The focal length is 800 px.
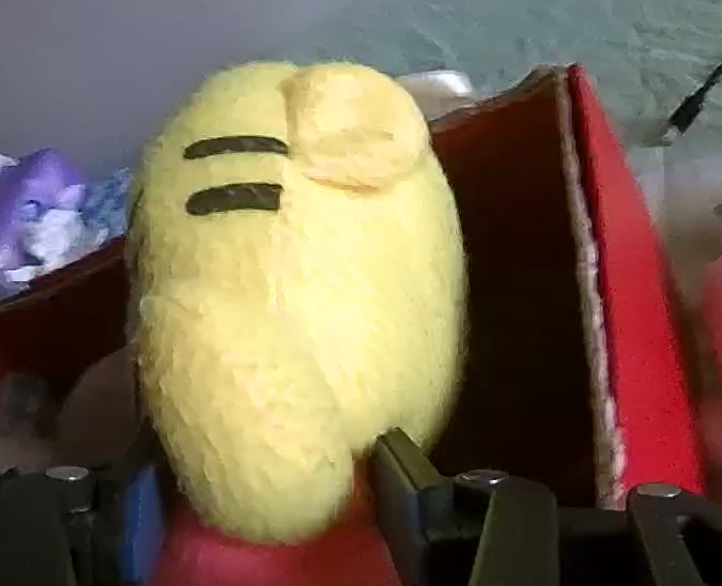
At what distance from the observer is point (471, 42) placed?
48.4 cm

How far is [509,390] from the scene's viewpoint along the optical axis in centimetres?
23.4

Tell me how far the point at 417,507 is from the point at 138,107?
2.359 feet

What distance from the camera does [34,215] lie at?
659 mm

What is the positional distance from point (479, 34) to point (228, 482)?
0.441 meters

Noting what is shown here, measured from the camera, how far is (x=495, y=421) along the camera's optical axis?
0.753 ft

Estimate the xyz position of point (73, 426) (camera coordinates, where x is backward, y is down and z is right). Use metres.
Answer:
(-0.241, 0.043, -0.091)

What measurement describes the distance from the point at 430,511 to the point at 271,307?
0.033 metres

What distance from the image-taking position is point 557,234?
238 mm

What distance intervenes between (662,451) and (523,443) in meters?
0.064

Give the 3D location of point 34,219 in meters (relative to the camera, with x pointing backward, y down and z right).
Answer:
(-0.657, -0.063, -0.285)

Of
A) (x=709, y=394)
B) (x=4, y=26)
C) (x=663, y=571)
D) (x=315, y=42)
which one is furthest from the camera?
(x=4, y=26)

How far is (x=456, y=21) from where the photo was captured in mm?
511

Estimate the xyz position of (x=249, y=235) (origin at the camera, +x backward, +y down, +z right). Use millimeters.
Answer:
(-106, -8, -15)

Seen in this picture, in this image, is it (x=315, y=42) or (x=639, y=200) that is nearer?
(x=639, y=200)

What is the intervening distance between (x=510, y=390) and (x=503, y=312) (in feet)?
0.094

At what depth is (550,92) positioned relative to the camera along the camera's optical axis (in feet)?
0.647

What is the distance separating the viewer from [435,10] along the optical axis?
1.762 feet

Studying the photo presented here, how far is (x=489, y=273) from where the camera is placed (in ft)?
0.840

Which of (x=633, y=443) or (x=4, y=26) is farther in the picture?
(x=4, y=26)

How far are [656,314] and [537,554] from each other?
0.422 ft

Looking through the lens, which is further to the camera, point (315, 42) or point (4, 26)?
point (4, 26)

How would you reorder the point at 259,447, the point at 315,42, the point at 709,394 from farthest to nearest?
1. the point at 315,42
2. the point at 709,394
3. the point at 259,447
